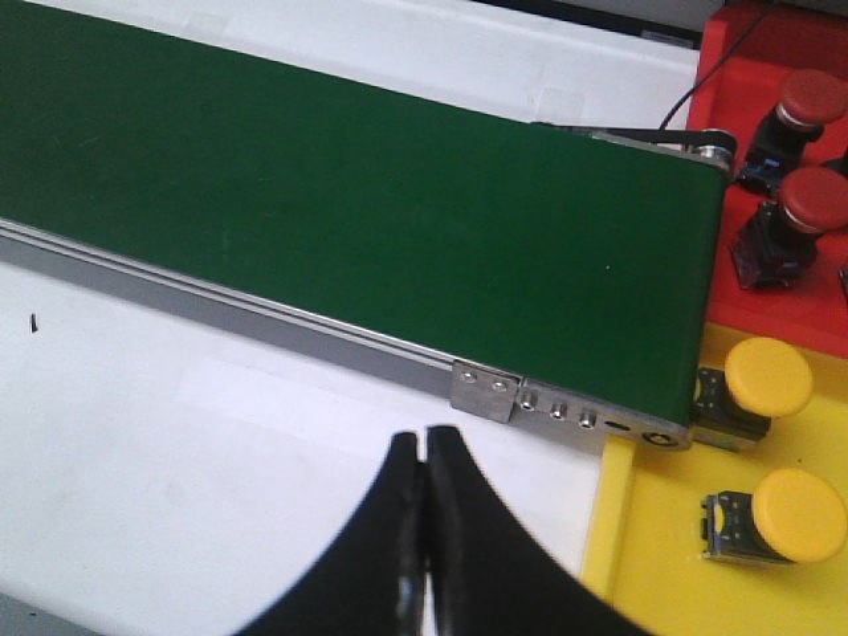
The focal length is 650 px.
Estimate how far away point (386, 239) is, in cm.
34.1
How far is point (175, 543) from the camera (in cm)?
34.4
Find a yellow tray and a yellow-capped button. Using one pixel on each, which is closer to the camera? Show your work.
Yellow tray: at (645, 566), depth ≈ 33.3 cm
Yellow-capped button: at (799, 510), depth ≈ 27.0 cm
Compare the depths: 27.0 < 33.3
Closer: yellow-capped button
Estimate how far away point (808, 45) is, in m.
0.456
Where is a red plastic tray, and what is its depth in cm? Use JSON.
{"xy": [804, 314], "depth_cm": 39.1}
